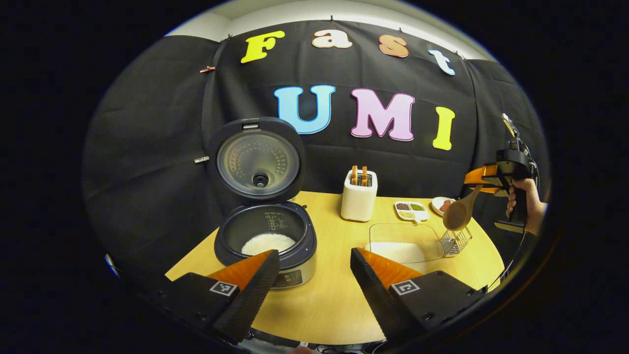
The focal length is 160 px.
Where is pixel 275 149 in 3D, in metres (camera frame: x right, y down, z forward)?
(-0.091, -0.086, 0.360)

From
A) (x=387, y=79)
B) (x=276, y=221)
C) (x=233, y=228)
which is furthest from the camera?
(x=387, y=79)

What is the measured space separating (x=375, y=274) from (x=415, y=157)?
86.7cm

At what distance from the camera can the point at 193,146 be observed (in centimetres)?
74.7

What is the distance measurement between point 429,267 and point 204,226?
1.228 meters

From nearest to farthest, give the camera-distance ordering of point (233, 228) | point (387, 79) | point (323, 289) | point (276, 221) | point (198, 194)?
point (323, 289) → point (233, 228) → point (276, 221) → point (387, 79) → point (198, 194)

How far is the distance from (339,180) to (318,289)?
2.175ft

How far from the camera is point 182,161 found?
2.205 feet

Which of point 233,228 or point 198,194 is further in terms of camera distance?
point 198,194

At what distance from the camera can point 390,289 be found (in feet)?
0.201

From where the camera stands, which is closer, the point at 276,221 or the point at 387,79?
the point at 276,221

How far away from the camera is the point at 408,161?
0.758 m

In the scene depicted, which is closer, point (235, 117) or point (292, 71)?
point (292, 71)

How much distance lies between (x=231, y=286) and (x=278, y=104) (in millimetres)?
927

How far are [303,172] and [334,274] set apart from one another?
330 millimetres

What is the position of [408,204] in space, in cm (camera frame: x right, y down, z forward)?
(46.6, 13.1, 66.7)

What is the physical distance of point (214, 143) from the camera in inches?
11.69

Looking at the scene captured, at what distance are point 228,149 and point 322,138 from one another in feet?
1.873

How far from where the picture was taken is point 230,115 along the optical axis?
0.823 metres

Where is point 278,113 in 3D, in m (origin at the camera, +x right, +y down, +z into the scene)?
(-0.202, -0.432, 0.803)

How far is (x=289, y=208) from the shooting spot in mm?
424

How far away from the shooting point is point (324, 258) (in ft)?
1.374

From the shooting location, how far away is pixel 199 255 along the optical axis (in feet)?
1.233
